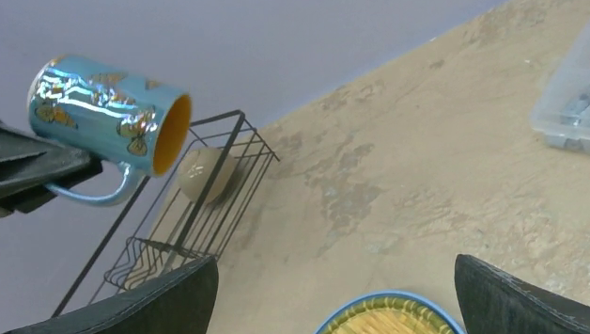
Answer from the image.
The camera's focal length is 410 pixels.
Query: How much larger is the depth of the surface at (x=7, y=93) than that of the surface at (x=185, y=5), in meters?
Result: About 0.153 m.
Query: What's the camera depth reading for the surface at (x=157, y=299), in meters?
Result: About 0.100 m.
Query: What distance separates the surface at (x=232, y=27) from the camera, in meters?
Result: About 0.705 m.
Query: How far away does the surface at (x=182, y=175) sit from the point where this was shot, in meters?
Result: About 0.749 m.
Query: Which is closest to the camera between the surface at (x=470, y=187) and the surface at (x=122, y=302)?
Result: The surface at (x=122, y=302).
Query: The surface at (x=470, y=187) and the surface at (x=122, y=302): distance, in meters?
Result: About 0.381 m.
